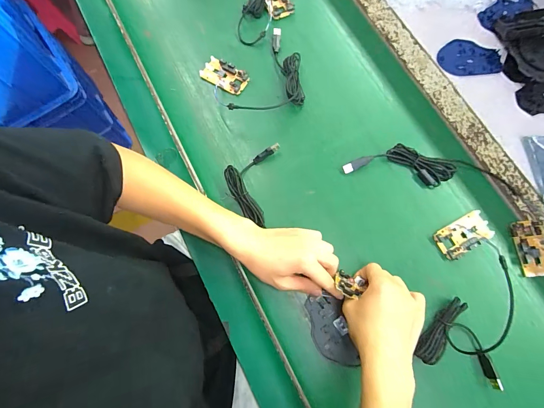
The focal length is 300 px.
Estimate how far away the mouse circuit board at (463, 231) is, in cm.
43.5
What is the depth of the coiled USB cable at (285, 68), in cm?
49.2
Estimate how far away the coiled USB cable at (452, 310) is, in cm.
40.1
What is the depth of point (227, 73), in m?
0.50
